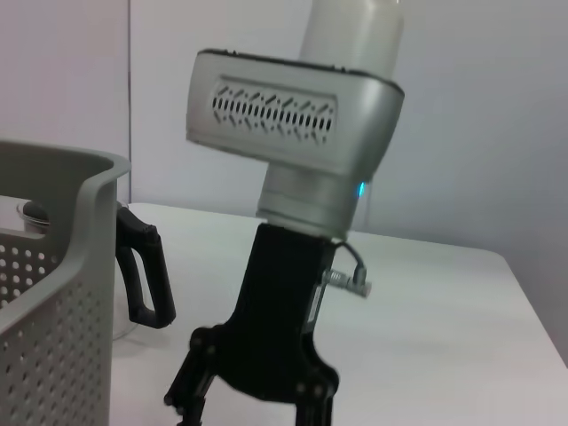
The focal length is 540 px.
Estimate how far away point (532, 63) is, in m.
0.748
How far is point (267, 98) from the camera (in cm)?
22.7
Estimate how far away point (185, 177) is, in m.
0.871
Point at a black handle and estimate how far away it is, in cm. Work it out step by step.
Location: (137, 235)
Edge pixels: (131, 212), (154, 327)
Span in the image = √((154 - 131)² + (327 - 212)²) = 117 px
Physical span ≈ 10.3 cm
Distance from the camera = focal length × physical span / span in the image = 540 × 10.3 / 117 = 47.5 cm
